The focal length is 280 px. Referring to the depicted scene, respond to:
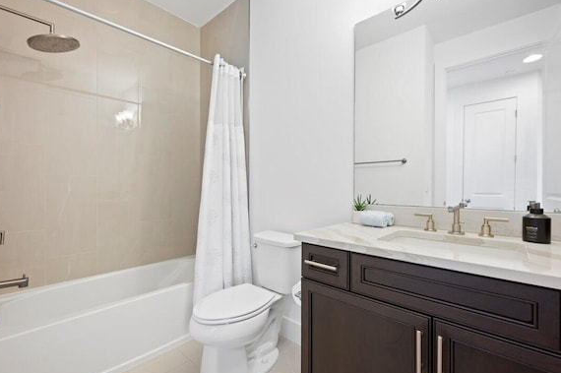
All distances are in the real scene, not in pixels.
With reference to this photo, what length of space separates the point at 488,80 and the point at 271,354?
195cm

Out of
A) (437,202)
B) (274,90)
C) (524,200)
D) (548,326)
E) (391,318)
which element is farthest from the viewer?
(274,90)

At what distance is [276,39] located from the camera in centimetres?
210

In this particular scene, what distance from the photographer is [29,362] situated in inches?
54.9

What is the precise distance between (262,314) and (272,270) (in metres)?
0.33

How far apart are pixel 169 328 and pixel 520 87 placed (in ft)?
7.91

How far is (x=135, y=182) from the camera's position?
7.91 ft

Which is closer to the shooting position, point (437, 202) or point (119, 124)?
point (437, 202)

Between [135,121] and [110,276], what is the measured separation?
1.28 meters

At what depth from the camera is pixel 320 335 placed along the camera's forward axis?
1.18 m

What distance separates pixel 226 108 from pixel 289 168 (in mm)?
662

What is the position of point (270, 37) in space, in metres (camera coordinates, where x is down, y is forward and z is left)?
(-1.14, 2.14, 0.08)

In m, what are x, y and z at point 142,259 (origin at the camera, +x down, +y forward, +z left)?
(0.63, 2.44, 1.20)

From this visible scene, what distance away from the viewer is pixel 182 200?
2740 mm

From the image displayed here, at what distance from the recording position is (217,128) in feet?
6.79

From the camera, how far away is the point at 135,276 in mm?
2356

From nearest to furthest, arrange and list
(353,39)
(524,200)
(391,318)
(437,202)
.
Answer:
1. (391,318)
2. (524,200)
3. (437,202)
4. (353,39)

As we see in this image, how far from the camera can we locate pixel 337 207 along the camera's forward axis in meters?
1.75

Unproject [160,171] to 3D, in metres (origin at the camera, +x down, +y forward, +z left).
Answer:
(-0.14, 2.58, 1.10)

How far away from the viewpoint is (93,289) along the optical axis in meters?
2.10

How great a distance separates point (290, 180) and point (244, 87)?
93 centimetres

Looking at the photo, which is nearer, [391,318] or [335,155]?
[391,318]

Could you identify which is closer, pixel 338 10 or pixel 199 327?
pixel 199 327
